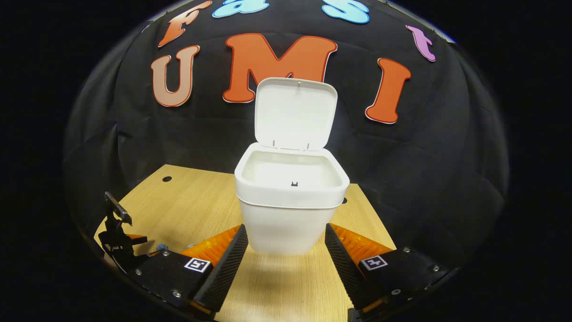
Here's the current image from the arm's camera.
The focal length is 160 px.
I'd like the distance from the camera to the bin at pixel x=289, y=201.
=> 223 mm
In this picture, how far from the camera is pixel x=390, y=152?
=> 579 mm
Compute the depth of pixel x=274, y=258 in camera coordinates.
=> 331 mm
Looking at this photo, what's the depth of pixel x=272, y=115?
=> 355 mm
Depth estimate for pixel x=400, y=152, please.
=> 570 mm
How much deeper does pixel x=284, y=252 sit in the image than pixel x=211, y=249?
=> 242 mm
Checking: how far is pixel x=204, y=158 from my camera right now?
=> 655 mm
